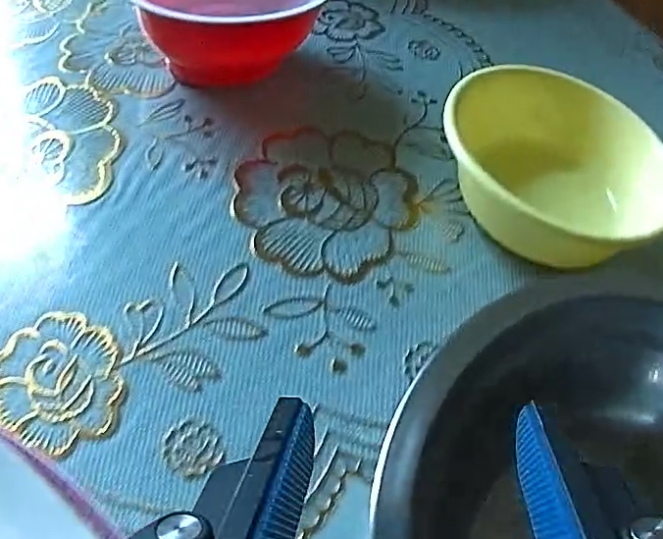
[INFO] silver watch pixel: No silver watch in this image.
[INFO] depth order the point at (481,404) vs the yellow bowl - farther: The yellow bowl.
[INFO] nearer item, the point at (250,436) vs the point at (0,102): The point at (250,436).
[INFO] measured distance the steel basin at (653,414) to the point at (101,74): 0.319 metres.
